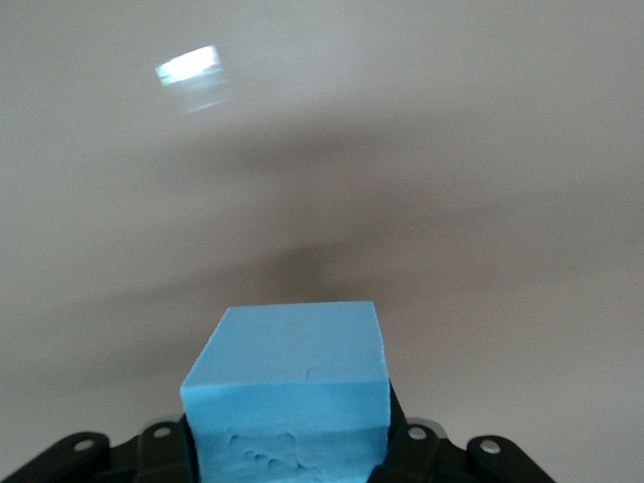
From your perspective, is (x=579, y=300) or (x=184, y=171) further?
(x=579, y=300)

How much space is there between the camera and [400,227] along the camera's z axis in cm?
26.4

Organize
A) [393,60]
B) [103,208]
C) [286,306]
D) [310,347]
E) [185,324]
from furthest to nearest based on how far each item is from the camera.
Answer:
[185,324] > [103,208] > [393,60] > [286,306] > [310,347]

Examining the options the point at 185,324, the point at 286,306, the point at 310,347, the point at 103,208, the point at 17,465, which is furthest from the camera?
the point at 17,465

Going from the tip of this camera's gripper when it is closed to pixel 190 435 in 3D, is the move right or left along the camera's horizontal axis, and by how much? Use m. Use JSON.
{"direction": "left", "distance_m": 0.031}

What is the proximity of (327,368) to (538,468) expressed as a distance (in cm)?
6.0

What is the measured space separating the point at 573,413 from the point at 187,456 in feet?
1.179

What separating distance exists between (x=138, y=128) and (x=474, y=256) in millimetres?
234

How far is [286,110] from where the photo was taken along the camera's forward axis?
23.1 centimetres

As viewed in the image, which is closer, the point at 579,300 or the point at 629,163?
the point at 629,163

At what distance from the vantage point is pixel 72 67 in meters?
0.215

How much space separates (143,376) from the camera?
298mm

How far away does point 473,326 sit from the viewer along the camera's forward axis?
0.299 meters

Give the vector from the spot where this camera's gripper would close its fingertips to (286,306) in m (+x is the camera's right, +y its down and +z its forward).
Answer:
(-0.006, -0.037, 0.001)

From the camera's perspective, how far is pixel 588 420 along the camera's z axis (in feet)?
1.123

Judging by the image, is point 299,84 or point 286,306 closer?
point 286,306

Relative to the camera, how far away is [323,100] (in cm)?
23.0

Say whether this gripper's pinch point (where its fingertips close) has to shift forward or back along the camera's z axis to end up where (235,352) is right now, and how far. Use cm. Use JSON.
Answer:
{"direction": "back", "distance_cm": 3.4}

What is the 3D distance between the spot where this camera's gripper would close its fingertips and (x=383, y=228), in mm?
134

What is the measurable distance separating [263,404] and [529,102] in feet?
0.759

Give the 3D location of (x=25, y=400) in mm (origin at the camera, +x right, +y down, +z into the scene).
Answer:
(-233, 121, 301)

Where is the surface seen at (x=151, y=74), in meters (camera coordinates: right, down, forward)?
(-0.098, -0.097, 0.219)

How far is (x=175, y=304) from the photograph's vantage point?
0.277 m

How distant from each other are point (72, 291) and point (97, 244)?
0.043 metres

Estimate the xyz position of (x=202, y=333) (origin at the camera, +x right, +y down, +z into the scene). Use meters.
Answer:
(-0.090, 0.065, 0.287)

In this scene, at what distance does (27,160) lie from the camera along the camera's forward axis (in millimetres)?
234

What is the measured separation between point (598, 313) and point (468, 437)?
15.1cm
